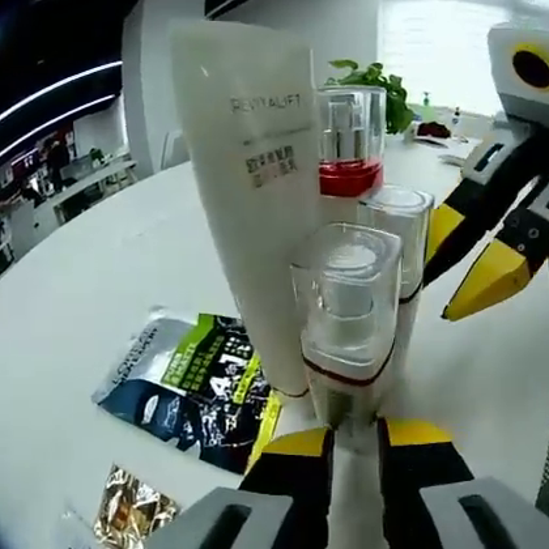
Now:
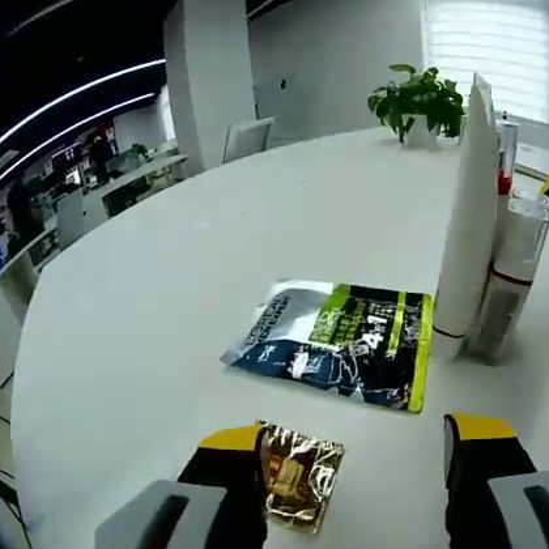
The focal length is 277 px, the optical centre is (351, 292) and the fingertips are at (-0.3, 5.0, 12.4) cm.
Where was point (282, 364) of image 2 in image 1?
[135, 407]
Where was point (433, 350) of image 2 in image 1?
[283, 402]
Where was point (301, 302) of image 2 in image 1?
[167, 335]
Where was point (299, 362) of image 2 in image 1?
[149, 406]
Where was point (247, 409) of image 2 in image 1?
[108, 454]
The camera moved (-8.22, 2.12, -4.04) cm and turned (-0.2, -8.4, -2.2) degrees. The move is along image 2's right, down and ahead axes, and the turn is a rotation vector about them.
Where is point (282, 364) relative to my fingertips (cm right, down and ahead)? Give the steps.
Same point in image 1: (135, 407)
Lens distortion: too large to triangulate
Depth by eye: about 20.3 cm
Right of the camera: about -5.2 cm
Down from the camera: about 5.5 cm
From the fingertips = (right, down, depth) - fingertips = (-5.2, 5.5, 20.3) - (-0.3, 5.0, 12.4) = (-4.9, 0.5, 7.9) cm
Would closing now pinch that exact spot? no
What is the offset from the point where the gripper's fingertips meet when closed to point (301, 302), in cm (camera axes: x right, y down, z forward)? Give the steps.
Same point in image 1: (167, 335)
Lens distortion: too large to triangulate
Depth by eye: about 25.6 cm
Right of the camera = (x - centre x) * depth / focal length = (301 - 351) * 25.6 / 277 = -4.6 cm
Down from the camera = (y - centre y) * depth / focal length = (302 - 292) * 25.6 / 277 = 0.9 cm
From the fingertips = (right, down, depth) - fingertips = (-4.6, 0.9, 25.6) - (-0.3, 5.0, 12.4) = (-4.3, -4.1, 13.2) cm
Would closing now pinch that exact spot? no
